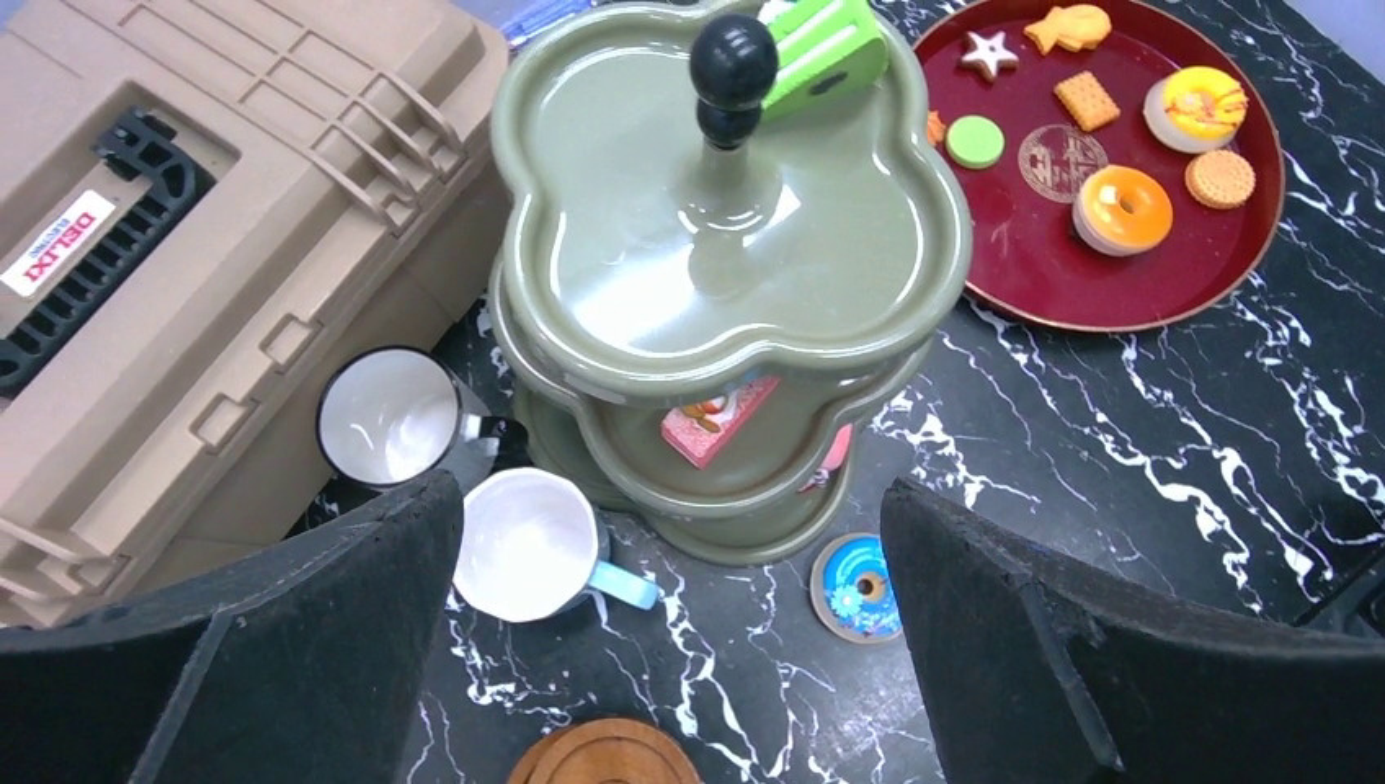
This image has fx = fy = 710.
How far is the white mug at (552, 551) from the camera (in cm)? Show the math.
Actual size ≈ 7.6 cm
Opposite edges: (544, 470), (559, 611)
Apparent size = √((559 − 544)² + (611 − 470)²) = 142 px
Distance = focal length × actual size / apparent size = 710 × 7.6 / 142 = 38.0 cm
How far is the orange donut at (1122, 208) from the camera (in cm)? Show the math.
Actual size ≈ 7.2 cm
Opposite edges: (1073, 210), (1171, 210)
Apparent size = 1171 − 1073 = 98 px
Distance = focal length × actual size / apparent size = 710 × 7.2 / 98 = 52.2 cm
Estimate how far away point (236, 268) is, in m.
0.320
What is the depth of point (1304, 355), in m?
0.515
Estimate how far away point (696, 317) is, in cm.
27.0
